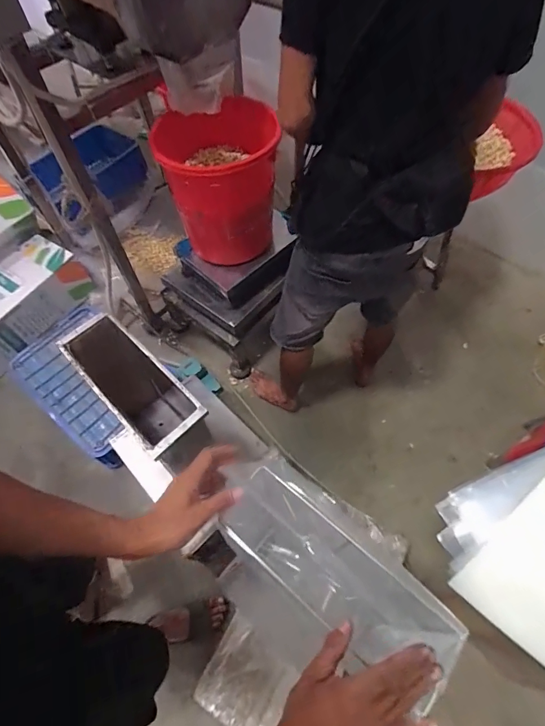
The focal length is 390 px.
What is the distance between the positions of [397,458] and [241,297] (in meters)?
0.851

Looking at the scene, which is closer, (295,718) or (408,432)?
(295,718)

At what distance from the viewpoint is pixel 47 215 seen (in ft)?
6.925

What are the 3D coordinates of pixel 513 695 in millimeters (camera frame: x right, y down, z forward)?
(659, 909, 1109)

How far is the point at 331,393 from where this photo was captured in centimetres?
167.8

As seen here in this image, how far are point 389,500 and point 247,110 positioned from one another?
1.343 metres

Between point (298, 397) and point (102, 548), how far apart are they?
1254mm

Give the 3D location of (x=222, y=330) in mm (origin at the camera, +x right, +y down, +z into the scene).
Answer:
(-195, -129, 1507)

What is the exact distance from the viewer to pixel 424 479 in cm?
143.5

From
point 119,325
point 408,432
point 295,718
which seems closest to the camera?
point 295,718

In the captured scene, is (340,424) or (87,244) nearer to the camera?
(340,424)

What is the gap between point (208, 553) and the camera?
1353 mm

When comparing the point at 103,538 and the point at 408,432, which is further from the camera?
the point at 408,432

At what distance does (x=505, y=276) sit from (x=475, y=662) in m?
1.590

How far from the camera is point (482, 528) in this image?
64.7cm

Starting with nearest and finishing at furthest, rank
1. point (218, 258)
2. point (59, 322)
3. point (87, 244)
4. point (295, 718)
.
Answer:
point (295, 718)
point (218, 258)
point (59, 322)
point (87, 244)

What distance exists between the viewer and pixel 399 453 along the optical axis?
59.81 inches

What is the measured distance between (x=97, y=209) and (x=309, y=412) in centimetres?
109.0

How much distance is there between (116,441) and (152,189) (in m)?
1.548

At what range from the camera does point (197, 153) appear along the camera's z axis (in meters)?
1.244

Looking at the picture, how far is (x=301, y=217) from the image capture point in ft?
2.957

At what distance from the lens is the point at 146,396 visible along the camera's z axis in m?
1.319

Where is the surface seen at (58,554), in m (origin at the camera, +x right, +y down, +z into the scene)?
(-0.240, 0.214, 0.433)
